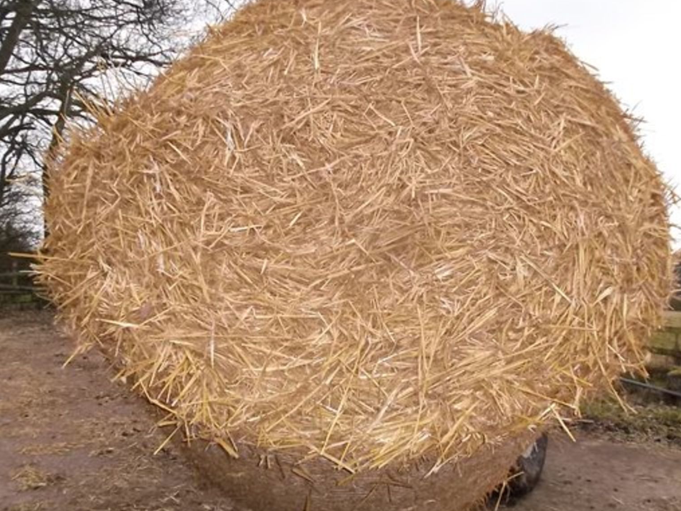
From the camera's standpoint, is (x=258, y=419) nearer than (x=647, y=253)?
Yes

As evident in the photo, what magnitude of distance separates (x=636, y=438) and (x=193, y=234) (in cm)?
470

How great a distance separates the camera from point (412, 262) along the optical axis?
264 cm

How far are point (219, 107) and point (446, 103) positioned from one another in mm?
910

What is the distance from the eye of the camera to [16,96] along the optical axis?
51.4 feet

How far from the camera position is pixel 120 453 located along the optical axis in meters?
5.06

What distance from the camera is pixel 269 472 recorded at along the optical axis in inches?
116

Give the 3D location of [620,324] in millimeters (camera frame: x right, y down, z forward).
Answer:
(1150, 282, 2977)

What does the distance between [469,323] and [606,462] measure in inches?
129

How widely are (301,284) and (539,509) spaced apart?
2.46 metres

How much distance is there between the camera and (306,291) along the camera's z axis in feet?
8.50

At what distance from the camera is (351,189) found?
8.88 feet

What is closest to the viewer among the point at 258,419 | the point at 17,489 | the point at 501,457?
the point at 258,419

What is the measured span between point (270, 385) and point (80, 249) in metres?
1.09

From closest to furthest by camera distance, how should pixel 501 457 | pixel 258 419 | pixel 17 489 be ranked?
pixel 258 419
pixel 501 457
pixel 17 489

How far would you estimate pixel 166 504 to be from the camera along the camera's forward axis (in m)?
4.11

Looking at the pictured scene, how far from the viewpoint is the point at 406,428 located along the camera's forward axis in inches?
99.5

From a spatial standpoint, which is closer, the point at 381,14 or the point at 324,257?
the point at 324,257

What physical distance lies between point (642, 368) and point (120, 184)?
2.45m

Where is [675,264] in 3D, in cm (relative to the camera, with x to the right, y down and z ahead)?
(154, 4, 333)

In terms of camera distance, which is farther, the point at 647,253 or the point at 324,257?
the point at 647,253

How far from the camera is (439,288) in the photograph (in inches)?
103

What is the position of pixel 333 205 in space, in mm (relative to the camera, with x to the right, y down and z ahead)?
(-25, -185, 2681)
